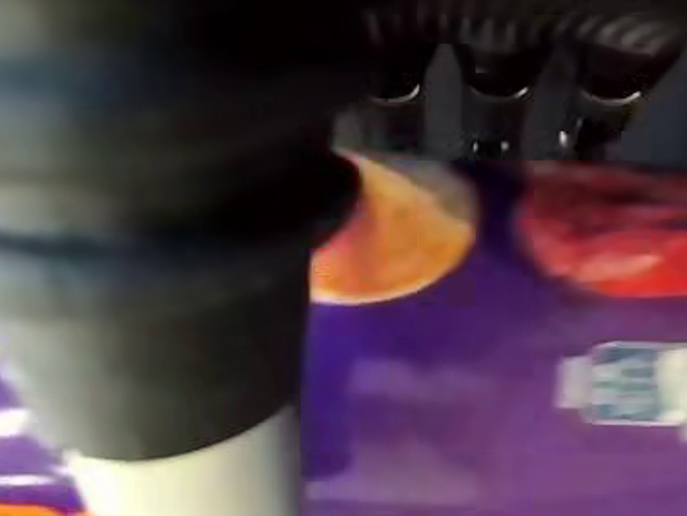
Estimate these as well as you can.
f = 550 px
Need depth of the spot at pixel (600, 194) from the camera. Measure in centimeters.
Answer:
8.6cm from the camera.
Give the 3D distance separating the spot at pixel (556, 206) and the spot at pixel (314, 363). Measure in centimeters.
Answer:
Straight line: 4.5cm.
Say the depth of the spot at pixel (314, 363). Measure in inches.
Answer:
I'd estimate 3.2in.
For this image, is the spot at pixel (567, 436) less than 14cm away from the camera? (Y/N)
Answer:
Y.
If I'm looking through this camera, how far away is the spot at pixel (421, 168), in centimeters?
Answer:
It's roughly 9.2cm from the lens.
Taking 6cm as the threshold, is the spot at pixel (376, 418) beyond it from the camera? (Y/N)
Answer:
Y.
